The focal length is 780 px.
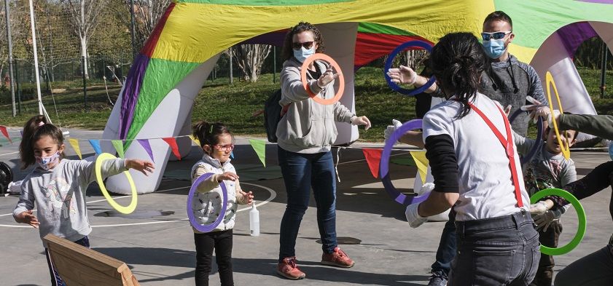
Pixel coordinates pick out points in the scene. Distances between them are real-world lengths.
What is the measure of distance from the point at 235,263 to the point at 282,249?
702mm

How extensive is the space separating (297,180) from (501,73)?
1.75 meters

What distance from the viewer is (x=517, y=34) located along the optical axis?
8531mm

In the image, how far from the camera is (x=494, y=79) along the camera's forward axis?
5.25 meters

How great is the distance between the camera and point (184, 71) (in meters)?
9.91

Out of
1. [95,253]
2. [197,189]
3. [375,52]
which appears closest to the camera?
[95,253]

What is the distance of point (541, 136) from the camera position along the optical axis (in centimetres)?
491

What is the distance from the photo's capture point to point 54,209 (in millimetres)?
4723

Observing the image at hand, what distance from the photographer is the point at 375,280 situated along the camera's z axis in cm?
610

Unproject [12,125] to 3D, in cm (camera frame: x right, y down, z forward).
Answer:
(-954, -57, 2525)

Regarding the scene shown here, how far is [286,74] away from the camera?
233 inches

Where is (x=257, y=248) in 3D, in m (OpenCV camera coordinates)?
(-0.45, 0.98, 7.22)

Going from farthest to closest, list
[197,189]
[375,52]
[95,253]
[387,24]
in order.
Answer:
[375,52], [387,24], [197,189], [95,253]

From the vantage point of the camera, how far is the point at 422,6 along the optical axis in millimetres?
8883

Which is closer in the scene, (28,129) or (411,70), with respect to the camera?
(411,70)

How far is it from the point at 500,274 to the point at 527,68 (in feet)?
8.55

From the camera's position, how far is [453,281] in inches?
126

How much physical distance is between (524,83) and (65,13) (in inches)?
1866

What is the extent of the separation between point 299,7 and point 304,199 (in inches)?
166

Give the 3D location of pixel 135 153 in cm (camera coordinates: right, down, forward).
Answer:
(-215, 13, 976)

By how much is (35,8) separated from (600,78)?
34268mm

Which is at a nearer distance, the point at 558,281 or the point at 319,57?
the point at 558,281

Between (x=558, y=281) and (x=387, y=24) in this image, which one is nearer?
(x=558, y=281)
